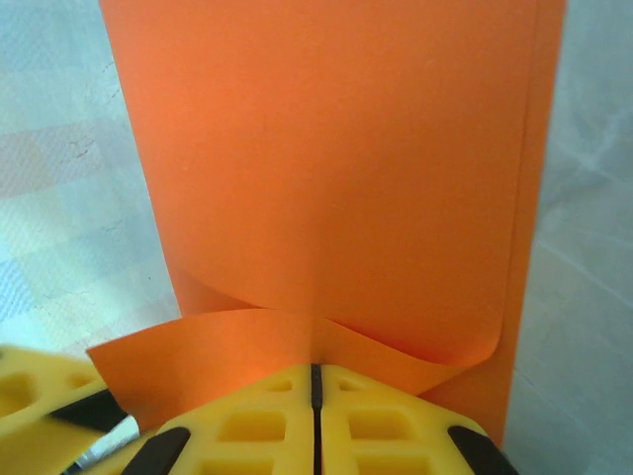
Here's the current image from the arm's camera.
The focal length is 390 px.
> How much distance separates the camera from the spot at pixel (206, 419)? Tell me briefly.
Looks like 2.6 inches.
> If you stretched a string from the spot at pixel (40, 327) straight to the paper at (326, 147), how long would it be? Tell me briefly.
12.1 inches or so.
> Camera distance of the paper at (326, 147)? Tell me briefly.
The paper at (326, 147) sits about 2.7 inches away.
